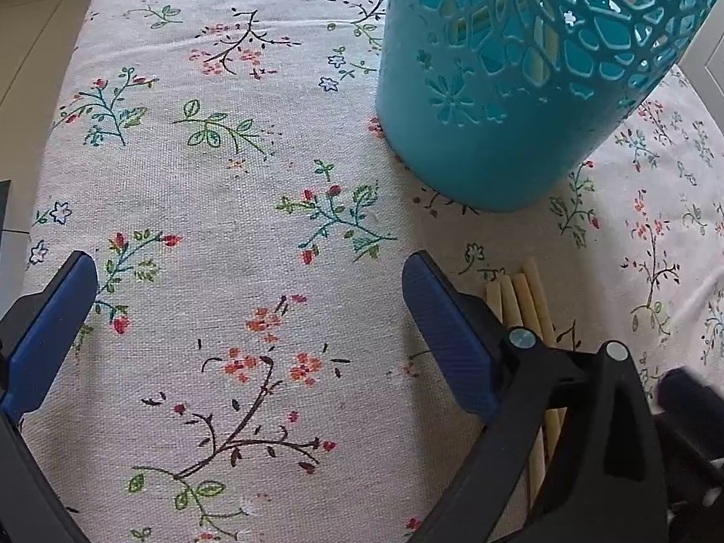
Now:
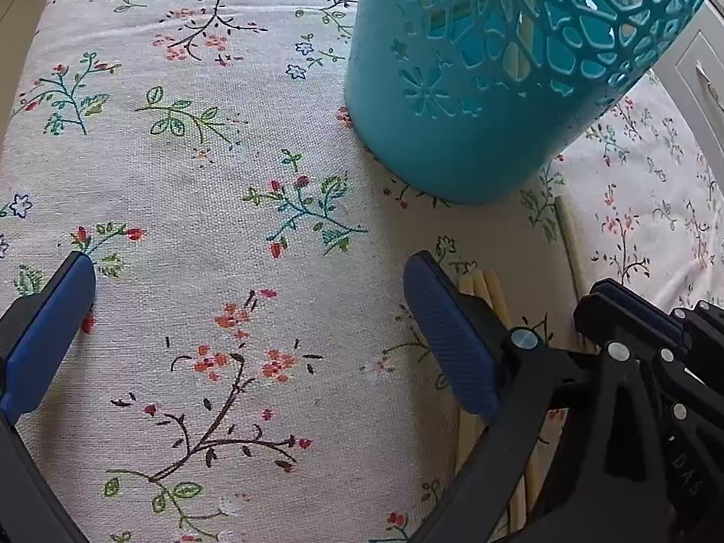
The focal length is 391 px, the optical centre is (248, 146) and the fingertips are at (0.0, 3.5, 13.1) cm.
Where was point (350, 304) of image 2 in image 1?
[377, 309]
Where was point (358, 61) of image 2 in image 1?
[387, 72]
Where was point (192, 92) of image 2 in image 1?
[227, 105]
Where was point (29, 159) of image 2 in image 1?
[69, 169]
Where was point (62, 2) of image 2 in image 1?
[99, 19]
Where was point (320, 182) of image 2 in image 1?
[351, 191]
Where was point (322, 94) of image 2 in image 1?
[354, 105]
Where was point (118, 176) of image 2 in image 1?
[155, 185]
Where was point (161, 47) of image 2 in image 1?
[197, 61]
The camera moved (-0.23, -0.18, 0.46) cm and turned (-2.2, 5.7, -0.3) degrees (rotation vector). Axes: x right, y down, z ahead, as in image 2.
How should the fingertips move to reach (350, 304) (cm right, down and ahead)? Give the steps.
Match in image 1: (377, 309)
Lens distortion: too large to triangulate
Depth by eye ≈ 11.5 cm
Right of the camera ≈ 3.3 cm
Down from the camera ≈ 5.1 cm
Offset = (right, down, depth) − fingertips = (3.3, 5.1, 11.5) − (0.0, 3.5, 13.1) = (3.3, 1.6, -1.6) cm
Between the fingers? maybe
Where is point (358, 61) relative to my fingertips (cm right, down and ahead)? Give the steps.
Match in image 1: (387, 72)
Lens distortion: too large to triangulate
Depth by eye ≈ 14.1 cm
Right of the camera ≈ 4.2 cm
Down from the camera ≈ -3.2 cm
Offset = (right, down, depth) − fingertips = (4.2, -3.2, 14.1) − (0.0, 3.5, 13.1) = (4.2, -6.7, 1.0) cm
Between the fingers? no
